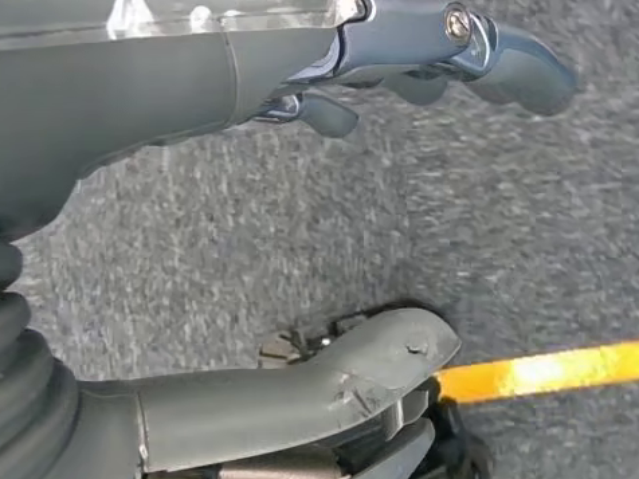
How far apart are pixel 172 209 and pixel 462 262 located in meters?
0.140

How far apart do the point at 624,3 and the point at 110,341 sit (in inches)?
11.20

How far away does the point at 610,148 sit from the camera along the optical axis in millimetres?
225

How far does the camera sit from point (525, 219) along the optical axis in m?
0.239

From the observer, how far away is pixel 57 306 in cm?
31.6

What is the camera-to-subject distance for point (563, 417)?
0.784 ft

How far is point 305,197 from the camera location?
0.886 ft

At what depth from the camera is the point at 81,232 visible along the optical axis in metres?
0.309

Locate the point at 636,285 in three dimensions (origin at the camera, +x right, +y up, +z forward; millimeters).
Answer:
(134, -19, 225)

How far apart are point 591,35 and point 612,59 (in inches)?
0.53

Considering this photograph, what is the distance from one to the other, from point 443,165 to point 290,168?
7.0 centimetres

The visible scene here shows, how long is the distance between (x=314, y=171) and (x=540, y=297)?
0.379 feet

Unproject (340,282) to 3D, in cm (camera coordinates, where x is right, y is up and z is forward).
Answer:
(1.0, -2.0, 26.8)

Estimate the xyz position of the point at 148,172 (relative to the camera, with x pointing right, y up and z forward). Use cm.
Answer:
(-8.0, 3.2, 29.5)

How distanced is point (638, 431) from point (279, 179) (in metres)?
0.195

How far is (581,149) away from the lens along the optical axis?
0.752 feet

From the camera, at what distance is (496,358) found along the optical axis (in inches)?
9.73

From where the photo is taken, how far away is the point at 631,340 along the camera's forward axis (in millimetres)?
227

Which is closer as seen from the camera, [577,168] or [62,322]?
[577,168]
